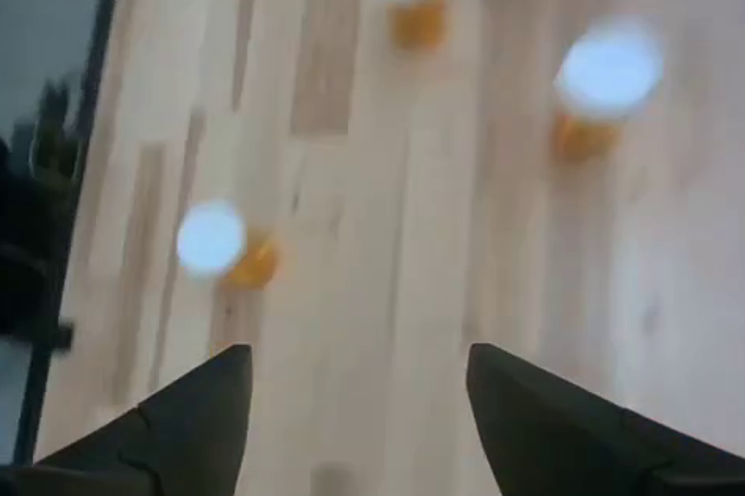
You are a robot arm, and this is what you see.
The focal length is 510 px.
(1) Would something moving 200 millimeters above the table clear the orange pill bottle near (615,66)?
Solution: yes
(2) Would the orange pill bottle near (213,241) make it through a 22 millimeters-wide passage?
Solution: no
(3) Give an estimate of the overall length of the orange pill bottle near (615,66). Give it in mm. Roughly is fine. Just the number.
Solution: 95
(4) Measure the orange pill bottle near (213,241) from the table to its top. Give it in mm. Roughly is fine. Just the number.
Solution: 72
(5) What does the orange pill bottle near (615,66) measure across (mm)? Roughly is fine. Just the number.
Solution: 42
